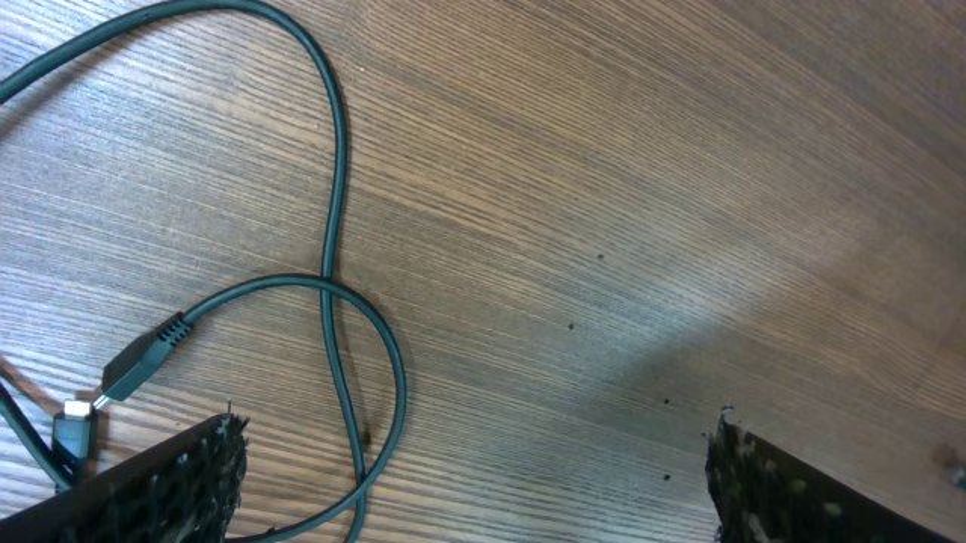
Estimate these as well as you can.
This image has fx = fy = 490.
Input: Is the plug seen at 142,356 located at the right of the gripper, in this picture? Return a boolean.
Output: false
Input: How far does the arm still need to advance before the fingertips are even with the plug seen at 142,356?
Output: 9.9 cm
